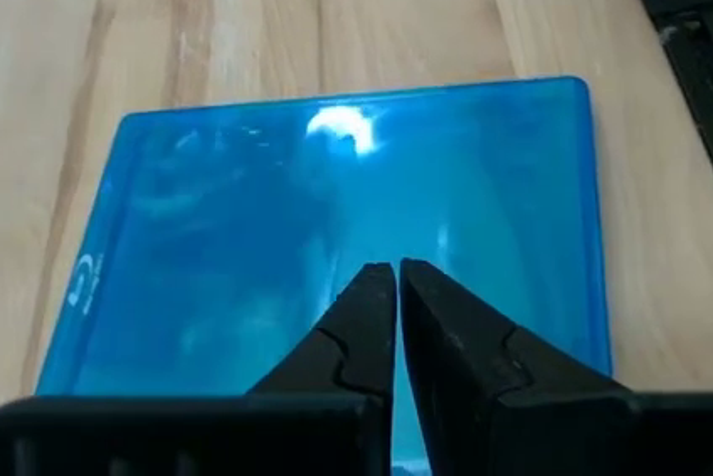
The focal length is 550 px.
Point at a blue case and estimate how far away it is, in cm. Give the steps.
Location: (263, 195)
Edges: (80, 254), (599, 224)
Apparent size = √((599 - 80)² + (254 - 224)²) = 520 px
Physical size ≈ 17.4 cm
Depth = focal length × physical size / apparent size = 550 × 17.4 / 520 = 18.4 cm
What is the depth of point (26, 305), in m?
0.204
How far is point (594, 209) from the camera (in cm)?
14.9
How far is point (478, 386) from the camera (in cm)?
6.4
